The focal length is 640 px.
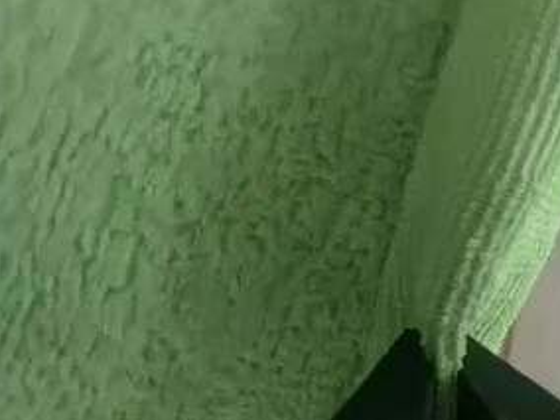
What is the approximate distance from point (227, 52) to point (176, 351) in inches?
1.99

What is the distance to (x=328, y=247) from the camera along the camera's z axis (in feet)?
0.372

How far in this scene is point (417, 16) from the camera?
11.1 centimetres

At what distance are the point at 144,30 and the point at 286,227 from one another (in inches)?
1.49

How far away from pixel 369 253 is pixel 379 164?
0.63 inches

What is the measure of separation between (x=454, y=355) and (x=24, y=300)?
0.220 feet

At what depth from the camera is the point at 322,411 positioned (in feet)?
0.380

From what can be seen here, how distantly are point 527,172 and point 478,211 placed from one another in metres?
0.011

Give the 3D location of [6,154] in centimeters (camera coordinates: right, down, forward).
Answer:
(-4.0, -0.8, 10.4)

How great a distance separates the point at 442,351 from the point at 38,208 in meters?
0.065

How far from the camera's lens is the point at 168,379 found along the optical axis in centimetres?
11.2

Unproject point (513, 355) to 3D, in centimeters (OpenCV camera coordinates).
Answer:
(4.8, 3.0, 12.4)

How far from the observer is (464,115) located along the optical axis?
106 mm

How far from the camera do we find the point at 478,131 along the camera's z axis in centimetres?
10.4

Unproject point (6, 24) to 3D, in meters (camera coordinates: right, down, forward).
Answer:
(-0.038, -0.026, 0.102)

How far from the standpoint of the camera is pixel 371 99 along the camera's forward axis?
112mm

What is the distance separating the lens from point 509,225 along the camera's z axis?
0.101 m

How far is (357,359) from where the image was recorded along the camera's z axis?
116 mm
